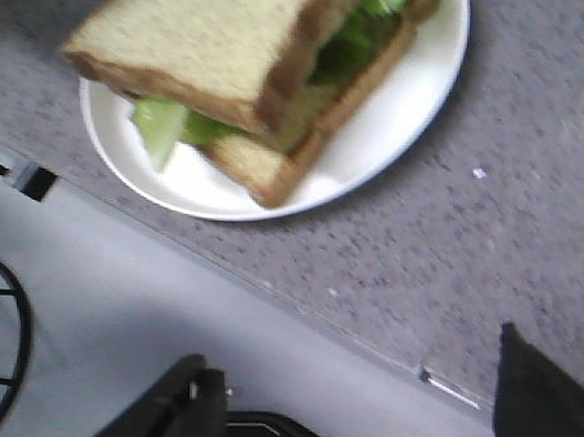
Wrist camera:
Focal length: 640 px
How much more forward travel do the fingers need to be level with the bread at (251, 35)? Report lengths in meters. A rough figure will do.
0.14 metres

image from the wrist: is it up or down to get on the bread at (251, 35)
up

For the bread at (251, 35), what's the left/right correction for the gripper? Report lengths in meters. A rough figure will do.
0.04 metres left

